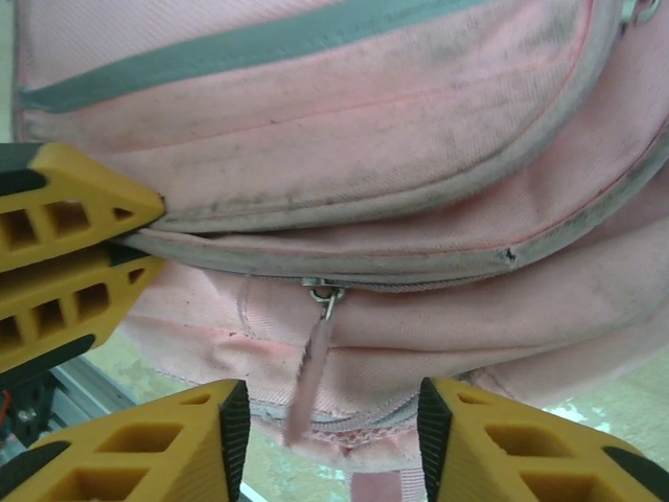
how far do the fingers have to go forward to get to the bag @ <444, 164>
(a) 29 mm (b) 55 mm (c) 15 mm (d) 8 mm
a
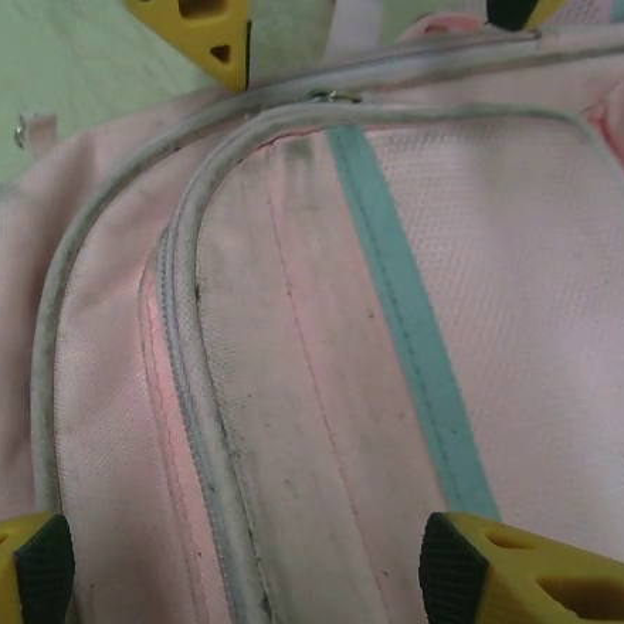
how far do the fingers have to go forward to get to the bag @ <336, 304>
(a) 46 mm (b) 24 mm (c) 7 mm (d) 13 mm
a
